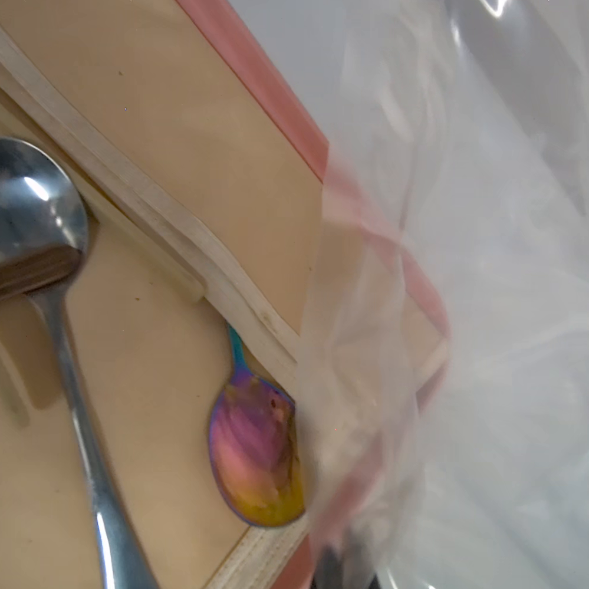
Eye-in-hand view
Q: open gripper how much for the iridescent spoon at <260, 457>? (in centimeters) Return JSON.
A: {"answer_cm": 3.3}
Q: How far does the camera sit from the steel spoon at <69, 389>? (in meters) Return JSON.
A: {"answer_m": 0.133}
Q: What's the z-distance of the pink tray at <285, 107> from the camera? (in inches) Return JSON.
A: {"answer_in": 7.3}
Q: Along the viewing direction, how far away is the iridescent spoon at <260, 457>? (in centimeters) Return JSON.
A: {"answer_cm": 14.9}
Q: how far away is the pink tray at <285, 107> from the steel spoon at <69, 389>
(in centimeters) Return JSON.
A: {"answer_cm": 14.4}
